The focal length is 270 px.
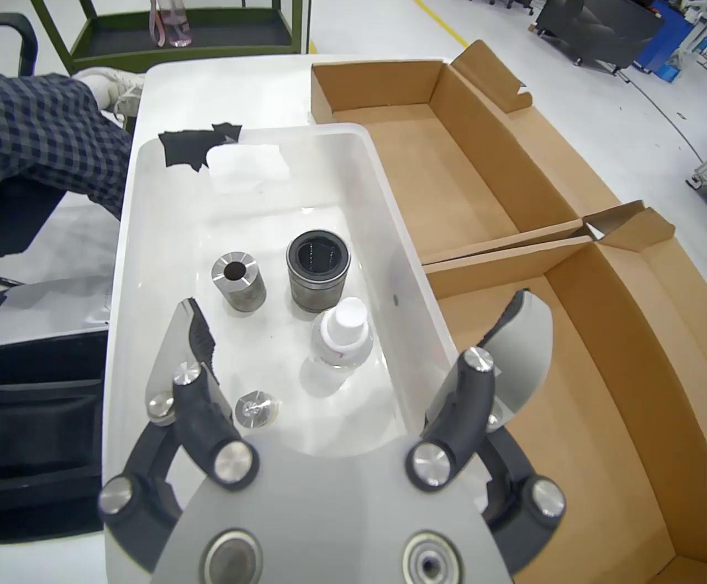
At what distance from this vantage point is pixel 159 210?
237 millimetres

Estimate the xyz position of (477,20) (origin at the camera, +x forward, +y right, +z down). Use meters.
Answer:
(2.558, 1.440, -2.759)

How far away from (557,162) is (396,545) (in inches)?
23.40

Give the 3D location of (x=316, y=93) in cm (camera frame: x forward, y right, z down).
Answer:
(34.8, -3.4, -25.2)

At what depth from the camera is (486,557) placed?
44mm

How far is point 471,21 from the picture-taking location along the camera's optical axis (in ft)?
8.162

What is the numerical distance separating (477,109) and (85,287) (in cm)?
73.4

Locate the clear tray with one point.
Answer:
[383, 185]

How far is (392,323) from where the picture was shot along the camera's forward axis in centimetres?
23.7

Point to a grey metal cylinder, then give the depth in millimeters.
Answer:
[239,279], 216 millimeters

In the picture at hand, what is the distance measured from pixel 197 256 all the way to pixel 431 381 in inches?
10.01

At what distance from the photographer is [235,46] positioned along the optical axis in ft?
2.570

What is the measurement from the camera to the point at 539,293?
0.974 feet

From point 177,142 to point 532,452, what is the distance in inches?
16.09

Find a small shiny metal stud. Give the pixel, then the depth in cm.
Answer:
(255,407), 19.0 cm

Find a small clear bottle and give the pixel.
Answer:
[343, 337]

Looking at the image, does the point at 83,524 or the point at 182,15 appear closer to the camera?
the point at 83,524

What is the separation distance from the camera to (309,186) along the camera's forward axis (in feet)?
0.951

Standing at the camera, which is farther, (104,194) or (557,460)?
(104,194)

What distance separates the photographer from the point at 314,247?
0.228m

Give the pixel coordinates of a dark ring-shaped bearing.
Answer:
[318,269]

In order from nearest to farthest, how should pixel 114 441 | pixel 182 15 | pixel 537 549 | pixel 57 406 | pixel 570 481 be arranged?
pixel 537 549 → pixel 114 441 → pixel 570 481 → pixel 57 406 → pixel 182 15
